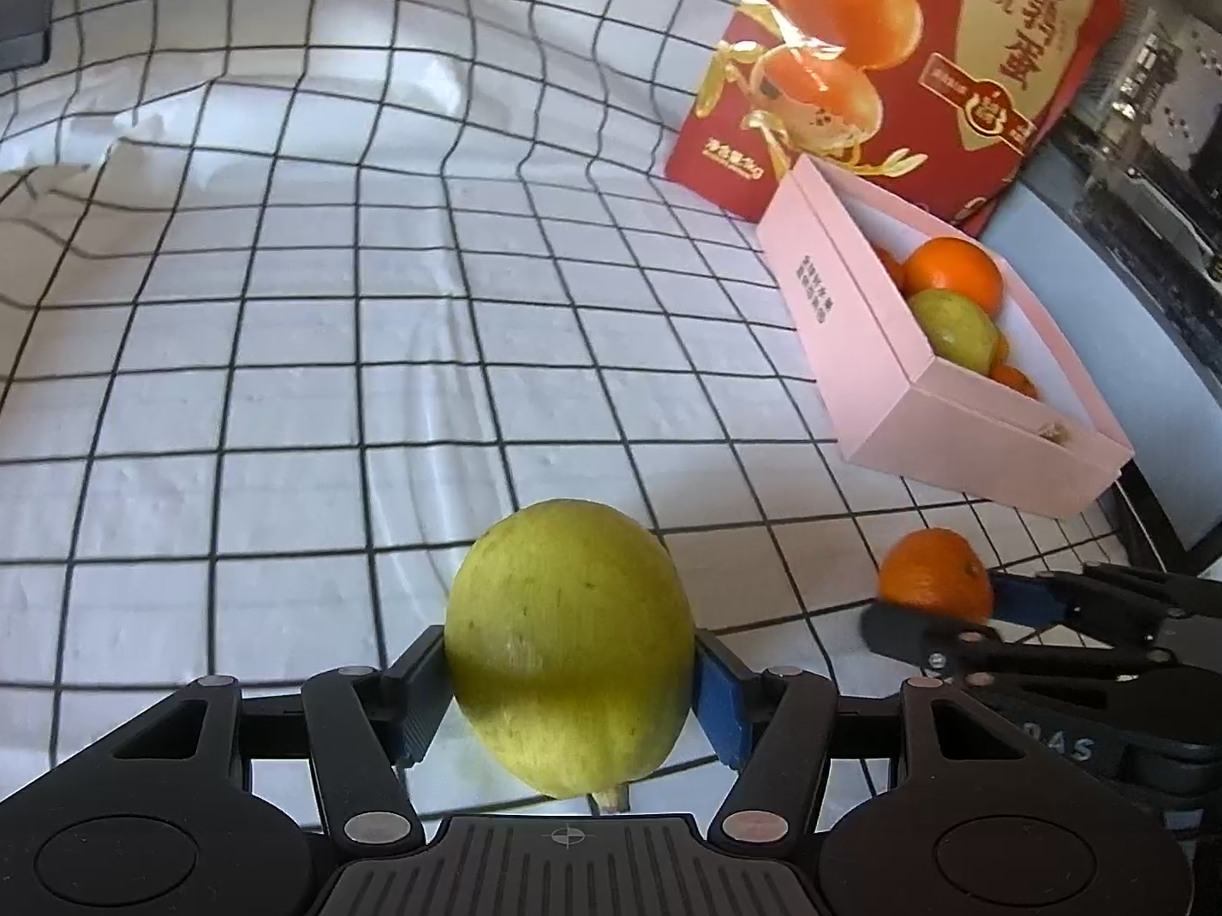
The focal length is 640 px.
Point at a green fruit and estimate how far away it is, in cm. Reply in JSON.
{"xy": [570, 651], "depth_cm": 11.8}
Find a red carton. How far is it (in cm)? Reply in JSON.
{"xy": [907, 51], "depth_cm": 28.0}
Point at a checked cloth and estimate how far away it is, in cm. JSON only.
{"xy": [307, 351], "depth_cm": 21.8}
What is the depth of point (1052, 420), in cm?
24.0
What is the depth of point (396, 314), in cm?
24.2
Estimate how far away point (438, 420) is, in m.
0.216
